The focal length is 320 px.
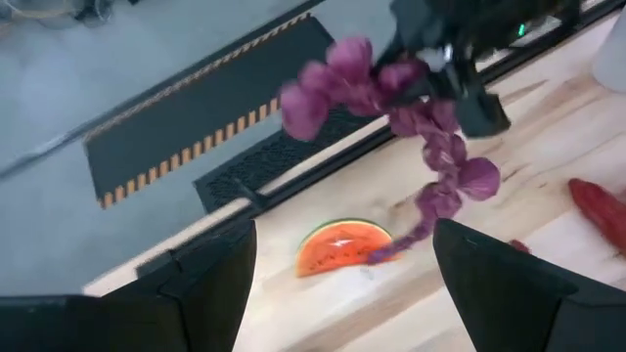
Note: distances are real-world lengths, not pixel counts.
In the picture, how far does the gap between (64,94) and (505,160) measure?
95.05 inches

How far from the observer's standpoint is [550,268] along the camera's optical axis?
6.9 cm

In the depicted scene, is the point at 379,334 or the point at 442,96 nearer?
the point at 442,96

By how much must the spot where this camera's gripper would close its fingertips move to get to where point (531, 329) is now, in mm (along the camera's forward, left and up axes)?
(-46, -34, -12)

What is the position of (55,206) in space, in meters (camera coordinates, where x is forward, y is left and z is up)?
(1.622, 1.350, -0.143)

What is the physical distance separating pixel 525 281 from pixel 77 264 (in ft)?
6.123

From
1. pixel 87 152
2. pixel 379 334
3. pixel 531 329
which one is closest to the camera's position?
pixel 531 329

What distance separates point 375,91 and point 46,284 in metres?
1.844

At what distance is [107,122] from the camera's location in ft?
5.845

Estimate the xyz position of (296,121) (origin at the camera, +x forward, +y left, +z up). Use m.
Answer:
(0.319, 0.019, 0.058)

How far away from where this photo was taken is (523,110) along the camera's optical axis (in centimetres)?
50.7

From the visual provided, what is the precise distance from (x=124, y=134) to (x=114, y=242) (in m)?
0.598

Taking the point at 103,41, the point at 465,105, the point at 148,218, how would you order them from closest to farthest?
the point at 465,105
the point at 148,218
the point at 103,41

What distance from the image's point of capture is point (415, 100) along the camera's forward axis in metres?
0.298

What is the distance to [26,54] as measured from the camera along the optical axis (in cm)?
214.5

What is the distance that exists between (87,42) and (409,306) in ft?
8.548

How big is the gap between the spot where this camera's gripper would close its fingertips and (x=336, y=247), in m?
0.347

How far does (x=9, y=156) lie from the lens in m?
1.817

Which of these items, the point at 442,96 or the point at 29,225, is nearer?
the point at 442,96

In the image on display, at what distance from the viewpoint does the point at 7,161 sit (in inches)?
71.31

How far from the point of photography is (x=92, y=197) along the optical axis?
1602mm

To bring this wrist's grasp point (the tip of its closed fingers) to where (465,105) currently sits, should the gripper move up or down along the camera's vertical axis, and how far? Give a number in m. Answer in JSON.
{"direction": "up", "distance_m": 0.077}

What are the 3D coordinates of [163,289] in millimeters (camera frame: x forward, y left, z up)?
(61, 29, -21)

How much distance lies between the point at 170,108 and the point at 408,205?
1.617m

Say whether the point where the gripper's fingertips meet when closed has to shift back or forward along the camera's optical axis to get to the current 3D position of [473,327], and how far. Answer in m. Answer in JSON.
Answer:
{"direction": "back", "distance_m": 0.026}

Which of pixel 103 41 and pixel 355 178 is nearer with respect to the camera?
pixel 355 178

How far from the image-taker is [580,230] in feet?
1.398
